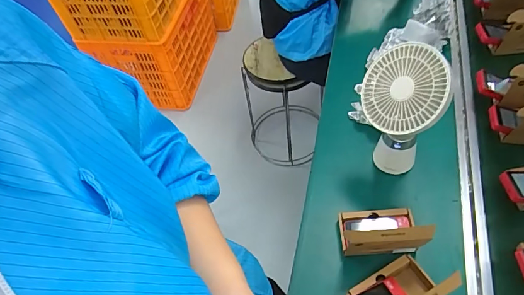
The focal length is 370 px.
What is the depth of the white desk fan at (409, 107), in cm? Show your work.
Edge pixels: (403, 43), (403, 174)
True size ~ 24.4 cm
Size in pixels = 174 - 43 = 131 px
Distance from the camera = focal length * true size / size in pixels = 370 * 24.4 / 131 = 68.9 cm
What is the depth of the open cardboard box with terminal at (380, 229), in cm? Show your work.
Edge pixels: (339, 234), (435, 228)
True size ~ 16.8 cm
Size in pixels = sqrt((435 - 339)**2 + (234 - 228)**2) = 96 px
Distance from the camera = focal length * true size / size in pixels = 370 * 16.8 / 96 = 64.8 cm
